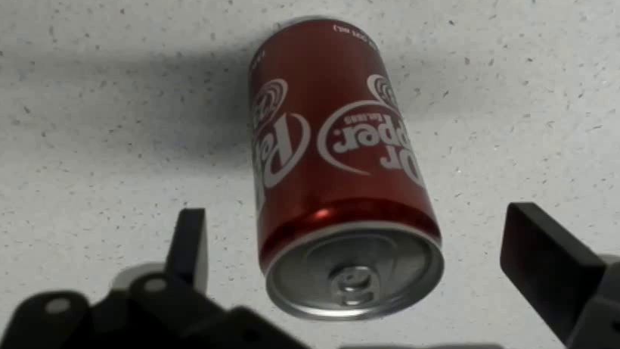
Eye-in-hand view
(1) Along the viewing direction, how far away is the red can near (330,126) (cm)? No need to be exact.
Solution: I'd say 18 cm.
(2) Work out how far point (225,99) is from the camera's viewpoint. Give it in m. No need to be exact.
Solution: It's roughly 0.25 m from the lens.
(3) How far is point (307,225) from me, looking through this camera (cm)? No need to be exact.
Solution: It's roughly 16 cm from the lens.
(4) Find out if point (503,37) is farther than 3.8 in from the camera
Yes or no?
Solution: Yes.
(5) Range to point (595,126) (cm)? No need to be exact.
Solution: 29 cm, roughly.
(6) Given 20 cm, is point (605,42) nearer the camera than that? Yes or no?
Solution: No.
